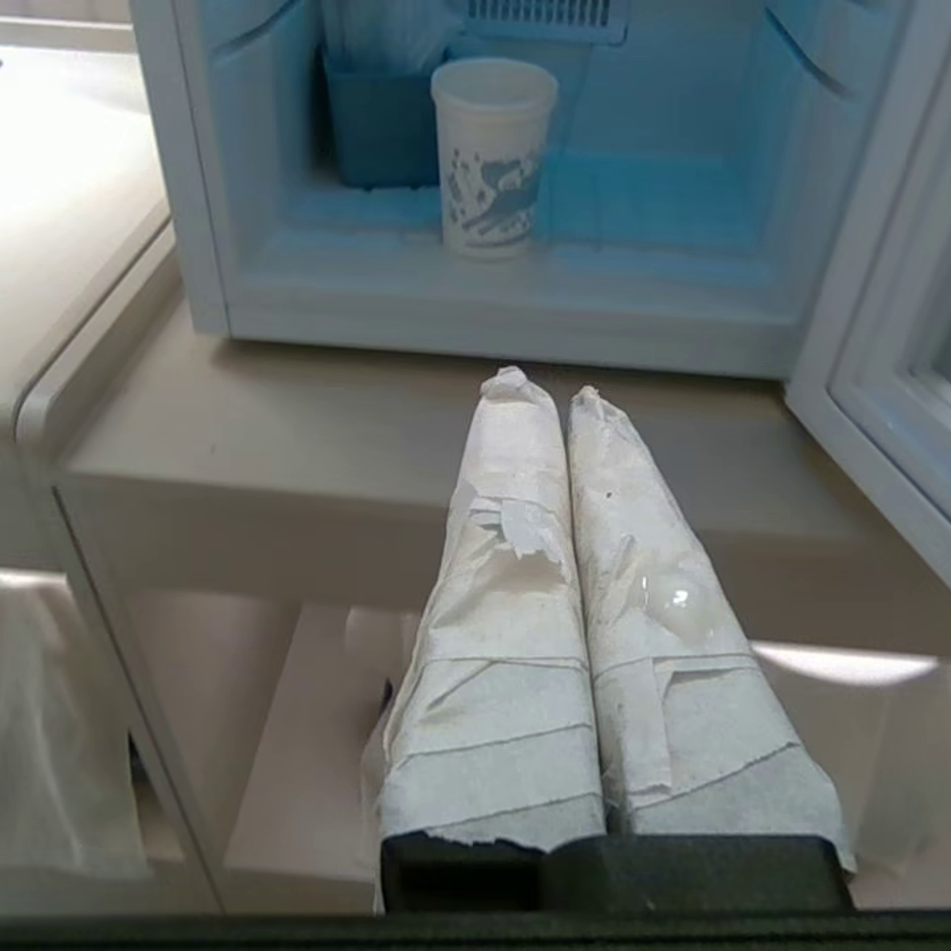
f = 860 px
[INFO] length of the cup located at [494, 156]: 114 mm
[INFO] required jaw opening for the cup located at [494, 156]: 59 mm
[INFO] the cup located at [494, 156] depth: 466 mm
